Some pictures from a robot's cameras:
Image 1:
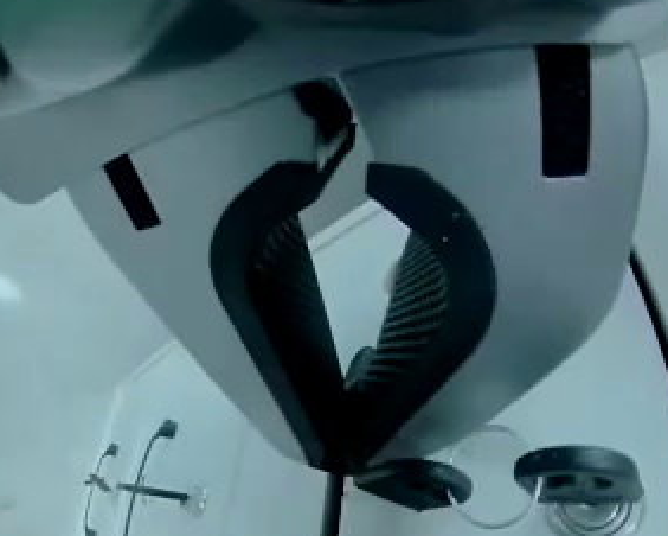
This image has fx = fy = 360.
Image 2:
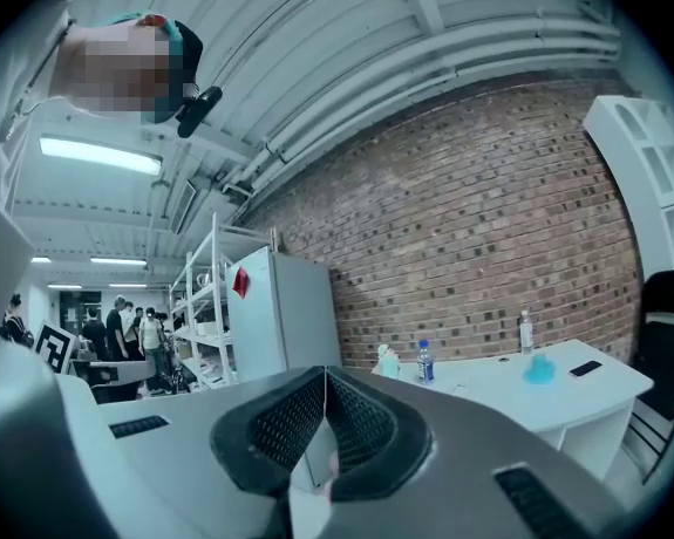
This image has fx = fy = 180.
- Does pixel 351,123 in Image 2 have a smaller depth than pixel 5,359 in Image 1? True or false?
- false
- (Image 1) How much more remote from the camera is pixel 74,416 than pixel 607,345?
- 0.33 m
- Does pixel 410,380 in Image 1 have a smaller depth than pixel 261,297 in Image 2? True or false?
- true
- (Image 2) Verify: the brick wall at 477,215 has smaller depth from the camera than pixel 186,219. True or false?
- true
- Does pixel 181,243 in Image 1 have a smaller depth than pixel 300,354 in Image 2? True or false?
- true
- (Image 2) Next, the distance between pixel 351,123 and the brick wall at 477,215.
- 1.08 m
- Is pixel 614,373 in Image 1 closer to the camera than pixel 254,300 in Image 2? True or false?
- true
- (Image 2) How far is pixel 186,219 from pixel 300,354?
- 2.48 m
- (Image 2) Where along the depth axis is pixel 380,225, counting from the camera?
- 1.16 m
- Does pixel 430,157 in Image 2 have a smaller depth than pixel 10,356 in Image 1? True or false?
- false
